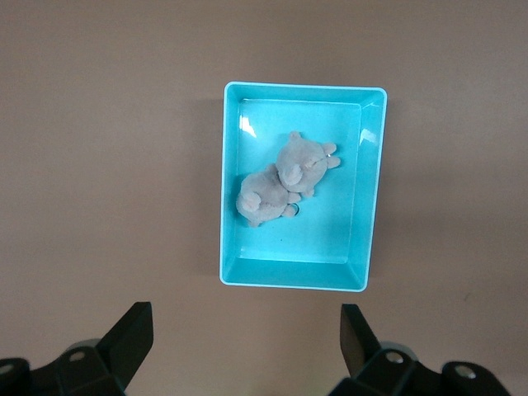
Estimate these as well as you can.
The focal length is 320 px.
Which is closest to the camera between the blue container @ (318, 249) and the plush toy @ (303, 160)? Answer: The plush toy.
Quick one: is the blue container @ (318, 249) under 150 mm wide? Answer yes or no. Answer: No.
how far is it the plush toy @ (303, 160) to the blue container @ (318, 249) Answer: Around 195 mm.
